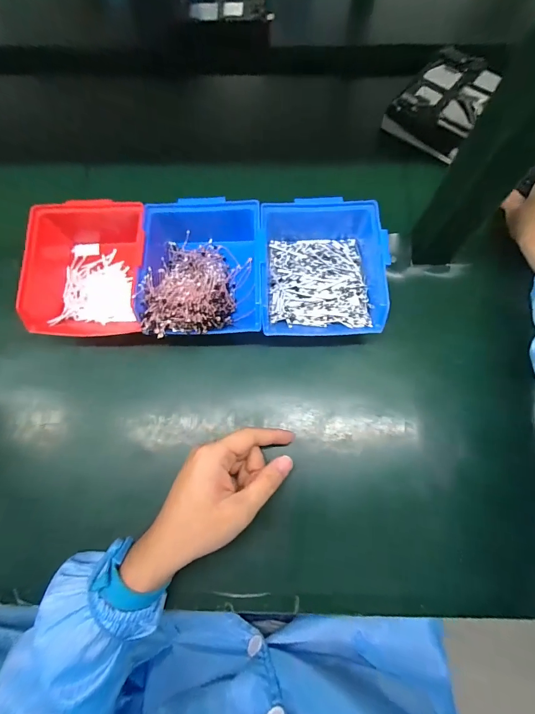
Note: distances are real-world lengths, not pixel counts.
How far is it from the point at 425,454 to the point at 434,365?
97mm

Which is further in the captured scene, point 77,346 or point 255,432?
point 77,346

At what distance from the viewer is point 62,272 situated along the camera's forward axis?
1.275 ft

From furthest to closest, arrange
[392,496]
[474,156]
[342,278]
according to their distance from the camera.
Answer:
[342,278] → [392,496] → [474,156]

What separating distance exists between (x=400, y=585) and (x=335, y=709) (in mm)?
112

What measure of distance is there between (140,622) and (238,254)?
36.6cm

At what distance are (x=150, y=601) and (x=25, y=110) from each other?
0.945 meters

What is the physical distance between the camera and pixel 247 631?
1.246 feet

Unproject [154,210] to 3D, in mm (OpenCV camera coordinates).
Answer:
(-115, -149, 343)

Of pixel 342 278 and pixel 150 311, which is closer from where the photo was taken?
pixel 150 311

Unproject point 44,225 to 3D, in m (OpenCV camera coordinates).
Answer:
(-0.235, -0.138, 0.355)

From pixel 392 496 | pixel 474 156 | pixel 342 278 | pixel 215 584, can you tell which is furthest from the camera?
pixel 342 278

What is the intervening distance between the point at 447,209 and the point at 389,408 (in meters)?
0.198

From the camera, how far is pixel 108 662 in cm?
26.1

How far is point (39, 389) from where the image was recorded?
390 mm

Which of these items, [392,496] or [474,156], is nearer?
[474,156]

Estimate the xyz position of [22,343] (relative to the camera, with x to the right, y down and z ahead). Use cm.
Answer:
(-27.1, -1.4, 37.3)

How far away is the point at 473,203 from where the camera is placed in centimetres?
29.4

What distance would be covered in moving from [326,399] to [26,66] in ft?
2.918

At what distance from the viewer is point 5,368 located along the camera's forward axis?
1.261ft

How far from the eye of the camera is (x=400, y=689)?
0.330 meters

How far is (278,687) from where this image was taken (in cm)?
30.7

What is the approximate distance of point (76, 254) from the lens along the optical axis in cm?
40.3
